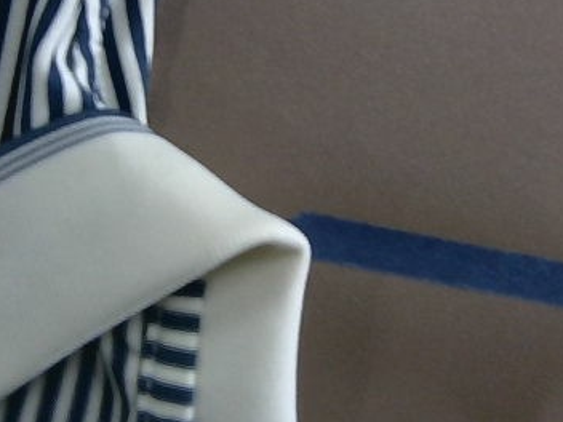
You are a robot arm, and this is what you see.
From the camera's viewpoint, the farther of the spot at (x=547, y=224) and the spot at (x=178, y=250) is the spot at (x=547, y=224).
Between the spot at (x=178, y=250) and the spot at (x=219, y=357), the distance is 2.5 cm.
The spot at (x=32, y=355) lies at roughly 14.6 cm from the camera.
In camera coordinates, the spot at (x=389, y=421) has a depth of 16.5 cm.
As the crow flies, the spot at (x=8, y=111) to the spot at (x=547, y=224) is 11.9 cm.
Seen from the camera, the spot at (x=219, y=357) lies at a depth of 15.0 cm.
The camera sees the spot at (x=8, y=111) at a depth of 15.0 cm.
